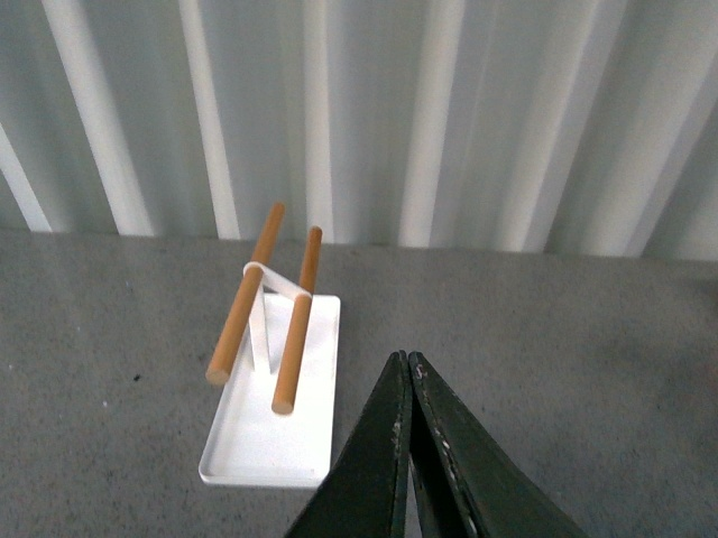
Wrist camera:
### Can you tell how far the spot at column 307, row 312 is from the camera? (in inches) A rough figure will do. Format: JSON
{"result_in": 15}

### Where along the depth axis is the spot at column 497, row 359, counting from the camera? (in inches) A rough figure will do. Format: JSON
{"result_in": 20}

### Range to the spot at column 91, row 112? (in inches) A rough figure will do. Format: JSON
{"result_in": 23}

### How far away does the spot at column 475, row 387 sit from the point where this was shot? (in inches) A rough figure will do. Format: JSON
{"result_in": 18}

